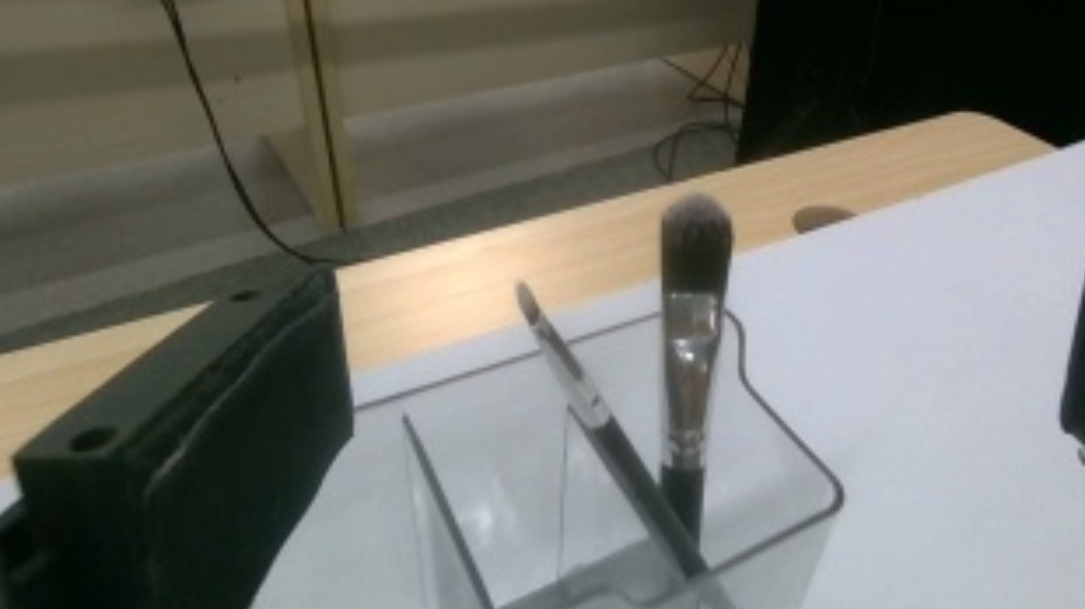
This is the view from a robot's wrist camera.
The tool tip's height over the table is 15.7 centimetres.
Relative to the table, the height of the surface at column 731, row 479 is 6.7 centimetres.
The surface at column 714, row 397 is 8.7 centimetres above the table.
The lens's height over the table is 22.2 centimetres.
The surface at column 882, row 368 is 0.0 centimetres above the table.
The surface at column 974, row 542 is 0.0 centimetres above the table.
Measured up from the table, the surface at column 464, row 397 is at 10.0 centimetres.
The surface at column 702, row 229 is 12.7 centimetres above the table.
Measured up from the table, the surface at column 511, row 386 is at 9.8 centimetres.
